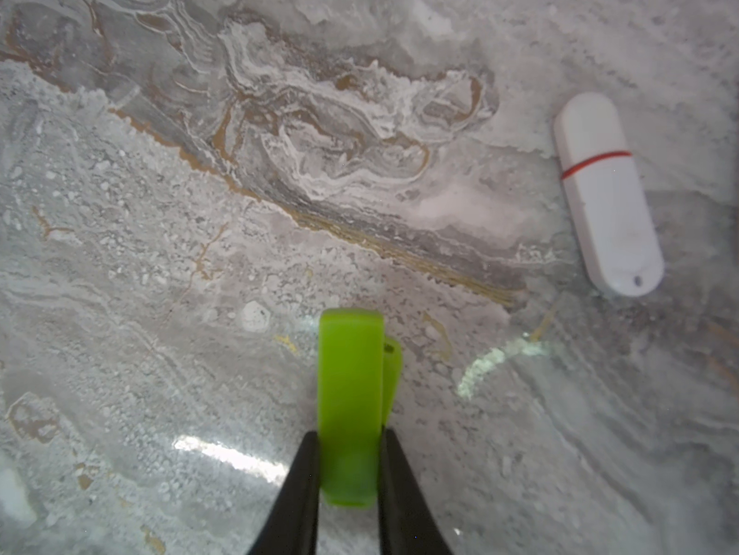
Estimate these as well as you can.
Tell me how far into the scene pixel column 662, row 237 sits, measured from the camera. ~10.5 cm.
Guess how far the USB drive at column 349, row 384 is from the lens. ~8.5 cm.
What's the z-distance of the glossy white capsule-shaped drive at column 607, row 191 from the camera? ~9.7 cm.
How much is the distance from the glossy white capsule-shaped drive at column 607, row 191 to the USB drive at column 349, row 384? ~9.2 cm.
